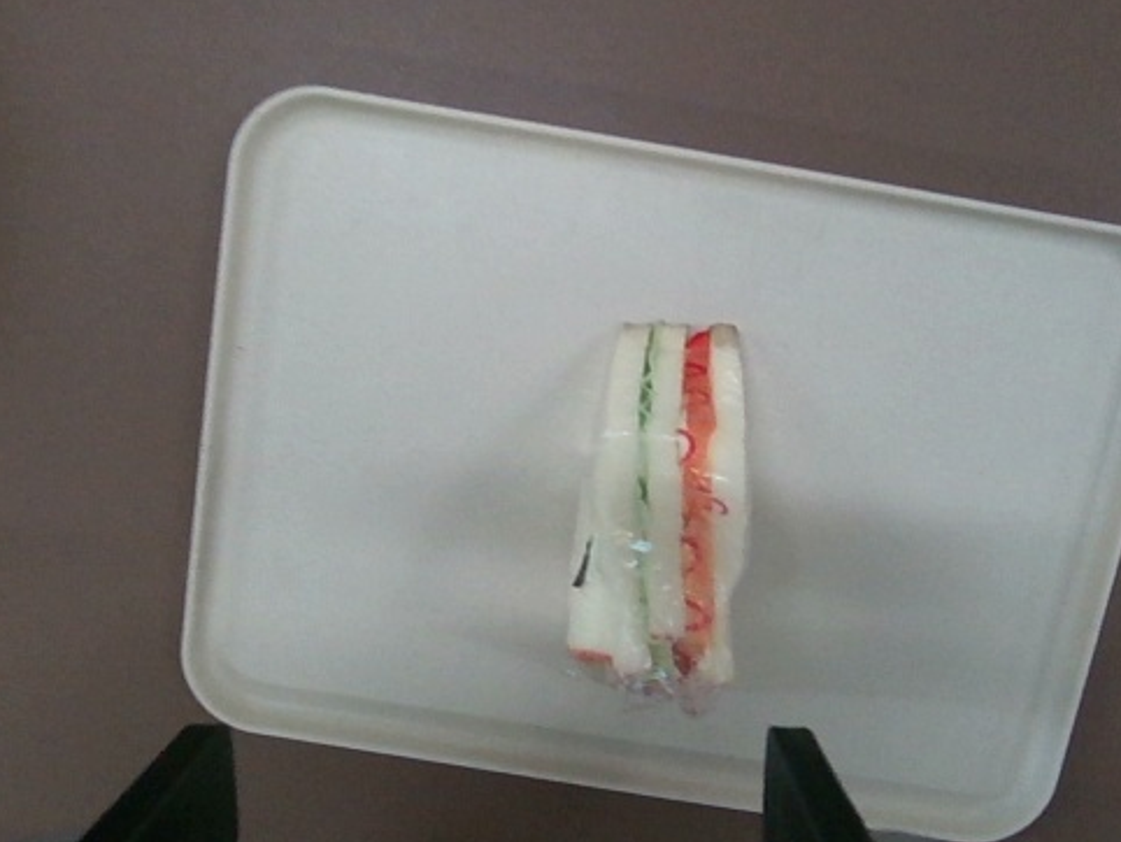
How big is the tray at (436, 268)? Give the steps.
Actual span ≈ 38.2 cm
Edges: (207, 396), (1120, 548)
Span in pixels = sqrt((1120 - 207)^2 + (548 - 396)^2) = 926 px
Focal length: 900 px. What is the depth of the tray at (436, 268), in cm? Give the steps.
Depth = focal length * actual span / span in pixels = 900 * 38.2 / 926 = 37.1 cm
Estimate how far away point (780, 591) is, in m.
0.379
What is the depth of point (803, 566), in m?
0.377
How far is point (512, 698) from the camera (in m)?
0.390
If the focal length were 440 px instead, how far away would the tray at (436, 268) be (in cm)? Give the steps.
Depth = focal length * actual span / span in pixels = 440 * 38.2 / 926 = 18.2 cm
